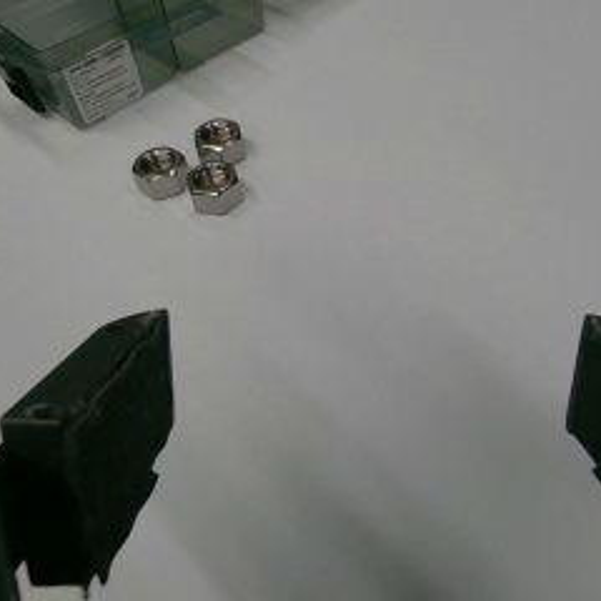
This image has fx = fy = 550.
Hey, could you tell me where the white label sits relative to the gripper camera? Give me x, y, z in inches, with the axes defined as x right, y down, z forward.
(-4.1, -4.3, 10.2)
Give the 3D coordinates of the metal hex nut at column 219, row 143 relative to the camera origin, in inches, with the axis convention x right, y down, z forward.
(-1.8, -2.9, 10.1)
